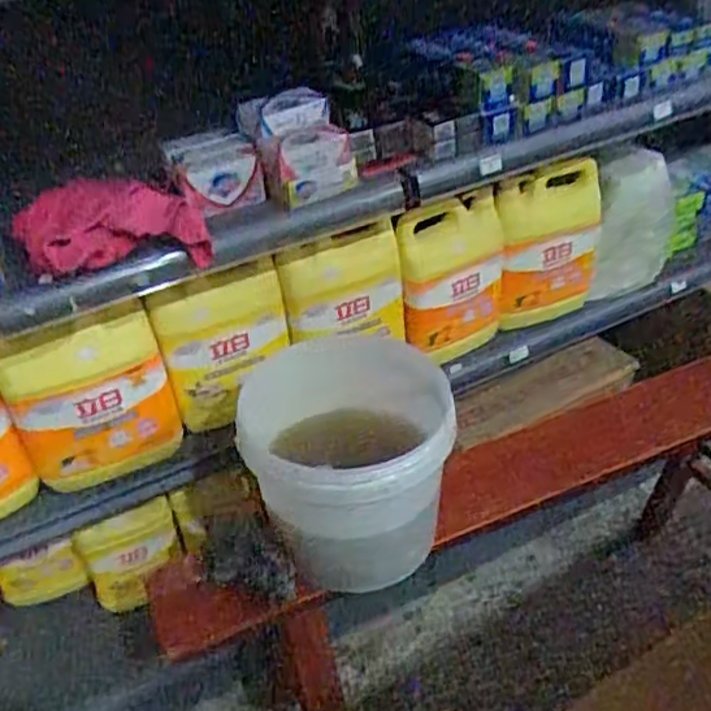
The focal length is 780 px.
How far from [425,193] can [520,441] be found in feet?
1.40

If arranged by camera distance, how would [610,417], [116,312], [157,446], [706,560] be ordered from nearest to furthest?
[116,312], [157,446], [610,417], [706,560]

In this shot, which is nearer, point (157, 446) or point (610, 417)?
point (157, 446)

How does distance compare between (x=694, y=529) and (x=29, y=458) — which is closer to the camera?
(x=29, y=458)

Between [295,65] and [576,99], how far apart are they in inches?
15.30

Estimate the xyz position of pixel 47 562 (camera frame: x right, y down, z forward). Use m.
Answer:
(-0.512, 0.343, 1.281)

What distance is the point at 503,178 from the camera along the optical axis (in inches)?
45.06

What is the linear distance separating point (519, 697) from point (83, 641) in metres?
0.76

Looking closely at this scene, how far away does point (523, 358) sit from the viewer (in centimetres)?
132.5

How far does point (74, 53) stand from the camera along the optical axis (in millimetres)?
881

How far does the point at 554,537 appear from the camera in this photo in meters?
1.58

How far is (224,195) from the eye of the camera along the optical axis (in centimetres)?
100.0

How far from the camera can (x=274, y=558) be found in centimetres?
90.5

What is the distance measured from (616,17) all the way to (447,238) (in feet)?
1.27

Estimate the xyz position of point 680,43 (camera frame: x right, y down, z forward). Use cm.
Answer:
(45.7, -43.9, 109.9)

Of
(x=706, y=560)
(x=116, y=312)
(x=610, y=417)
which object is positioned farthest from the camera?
(x=706, y=560)

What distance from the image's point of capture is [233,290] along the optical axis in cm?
106.0

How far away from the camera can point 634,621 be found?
1.37 metres

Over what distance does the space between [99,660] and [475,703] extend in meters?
0.66

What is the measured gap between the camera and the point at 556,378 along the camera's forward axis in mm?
1477

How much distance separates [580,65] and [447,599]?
1.01 meters

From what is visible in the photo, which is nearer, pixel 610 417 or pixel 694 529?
pixel 610 417

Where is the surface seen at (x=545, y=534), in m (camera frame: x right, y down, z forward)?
(0.386, 0.365, 1.582)
